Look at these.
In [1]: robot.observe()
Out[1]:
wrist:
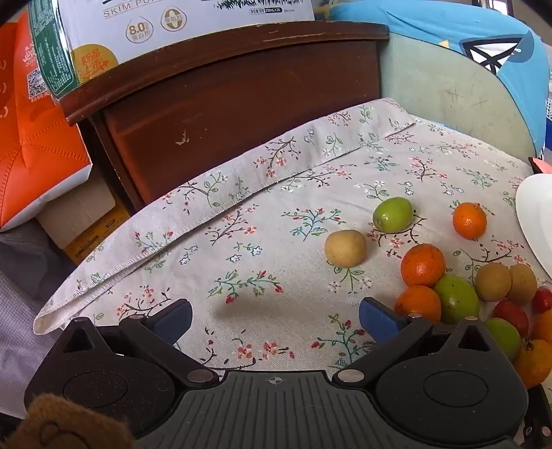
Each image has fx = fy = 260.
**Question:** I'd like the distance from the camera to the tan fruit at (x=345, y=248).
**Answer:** About 6.6 inches

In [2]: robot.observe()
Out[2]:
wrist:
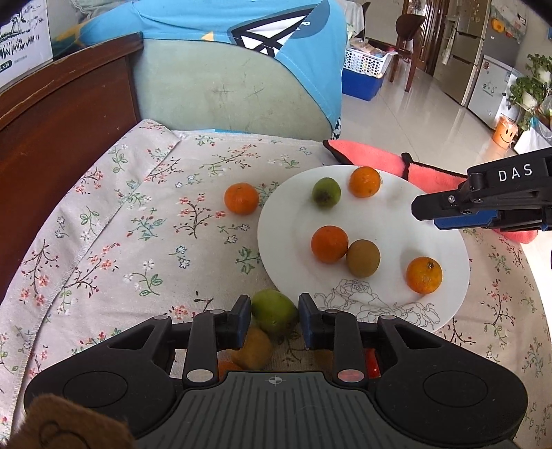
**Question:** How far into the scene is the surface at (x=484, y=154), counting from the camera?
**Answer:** About 49.0 inches

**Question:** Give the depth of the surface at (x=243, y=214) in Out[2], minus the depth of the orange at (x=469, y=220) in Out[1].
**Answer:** 3.3 inches

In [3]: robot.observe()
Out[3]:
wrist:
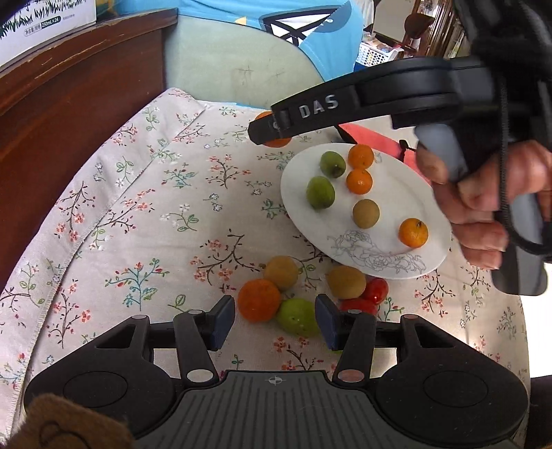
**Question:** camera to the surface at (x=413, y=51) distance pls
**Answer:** About 61.5 inches

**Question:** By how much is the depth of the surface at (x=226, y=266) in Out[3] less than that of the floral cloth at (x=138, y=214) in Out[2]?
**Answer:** 1.3 inches

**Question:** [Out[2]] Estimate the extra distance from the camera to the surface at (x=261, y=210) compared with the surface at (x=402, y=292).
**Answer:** About 2.6 inches

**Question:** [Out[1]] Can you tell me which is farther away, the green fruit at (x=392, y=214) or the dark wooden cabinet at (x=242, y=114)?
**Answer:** The dark wooden cabinet

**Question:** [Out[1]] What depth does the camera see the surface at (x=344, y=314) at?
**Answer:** About 6.1 inches

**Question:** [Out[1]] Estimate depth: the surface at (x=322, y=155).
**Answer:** About 11.9 inches

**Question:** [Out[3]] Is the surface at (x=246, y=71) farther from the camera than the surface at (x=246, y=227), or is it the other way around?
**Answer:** The surface at (x=246, y=71)

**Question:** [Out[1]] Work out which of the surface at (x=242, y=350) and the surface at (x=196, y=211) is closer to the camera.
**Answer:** The surface at (x=242, y=350)

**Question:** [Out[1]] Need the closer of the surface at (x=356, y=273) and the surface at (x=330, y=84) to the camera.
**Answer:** The surface at (x=356, y=273)

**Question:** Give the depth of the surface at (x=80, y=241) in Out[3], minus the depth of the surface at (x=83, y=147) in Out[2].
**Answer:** -1.4 inches

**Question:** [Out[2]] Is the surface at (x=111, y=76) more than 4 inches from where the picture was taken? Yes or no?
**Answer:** Yes

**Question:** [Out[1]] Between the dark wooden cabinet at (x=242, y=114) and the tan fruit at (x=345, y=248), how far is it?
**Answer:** About 7.5 inches

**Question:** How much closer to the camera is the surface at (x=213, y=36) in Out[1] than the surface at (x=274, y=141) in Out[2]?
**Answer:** 6.6 inches

